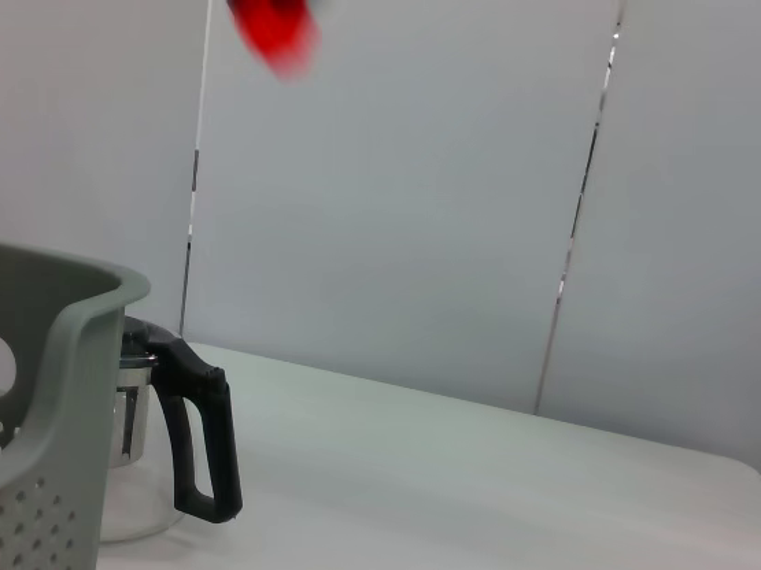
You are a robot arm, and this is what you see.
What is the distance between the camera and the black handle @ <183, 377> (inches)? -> 18.7
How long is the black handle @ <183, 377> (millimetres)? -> 111
